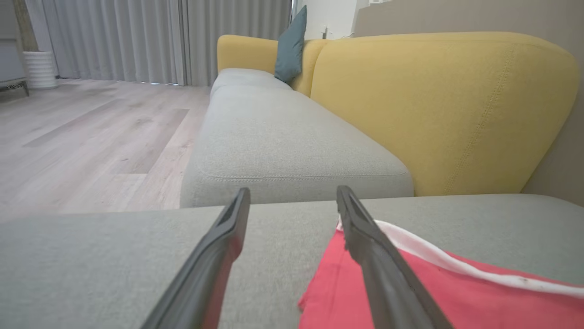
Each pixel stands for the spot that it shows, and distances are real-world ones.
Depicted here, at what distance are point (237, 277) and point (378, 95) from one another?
2.525 feet

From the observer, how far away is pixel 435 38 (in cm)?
60.3

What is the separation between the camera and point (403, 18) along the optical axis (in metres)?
1.087

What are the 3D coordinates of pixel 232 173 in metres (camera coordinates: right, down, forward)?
(-0.119, -0.002, 0.447)

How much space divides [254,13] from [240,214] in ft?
12.000

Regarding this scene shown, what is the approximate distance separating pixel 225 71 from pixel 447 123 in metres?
2.007

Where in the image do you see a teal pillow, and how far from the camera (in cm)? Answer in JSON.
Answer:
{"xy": [289, 46], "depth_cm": 159.4}

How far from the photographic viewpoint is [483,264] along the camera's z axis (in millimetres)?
222

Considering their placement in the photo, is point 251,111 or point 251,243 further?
point 251,111

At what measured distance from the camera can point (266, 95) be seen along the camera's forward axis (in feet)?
3.489

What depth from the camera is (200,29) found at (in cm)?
289.9

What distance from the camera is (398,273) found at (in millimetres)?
63

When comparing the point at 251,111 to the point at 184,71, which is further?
the point at 184,71

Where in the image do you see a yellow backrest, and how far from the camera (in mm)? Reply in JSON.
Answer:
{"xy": [433, 105], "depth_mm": 561}

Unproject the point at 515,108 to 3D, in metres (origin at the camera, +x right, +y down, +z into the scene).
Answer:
(0.469, -0.139, 0.446)

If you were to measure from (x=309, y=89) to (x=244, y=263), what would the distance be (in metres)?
1.432

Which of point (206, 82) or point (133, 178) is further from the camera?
point (206, 82)

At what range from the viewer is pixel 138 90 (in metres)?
2.527

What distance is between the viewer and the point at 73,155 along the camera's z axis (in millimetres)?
1086
